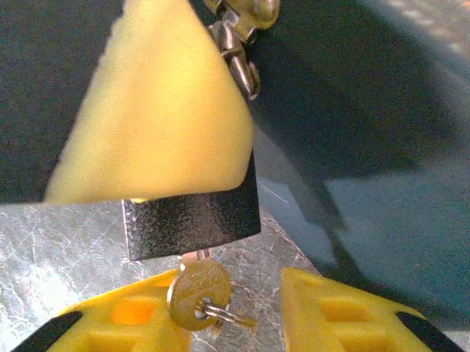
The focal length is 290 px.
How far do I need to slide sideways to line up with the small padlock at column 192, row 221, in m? left by 0.010 meters
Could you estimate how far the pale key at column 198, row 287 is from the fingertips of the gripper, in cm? 2.9 centimeters
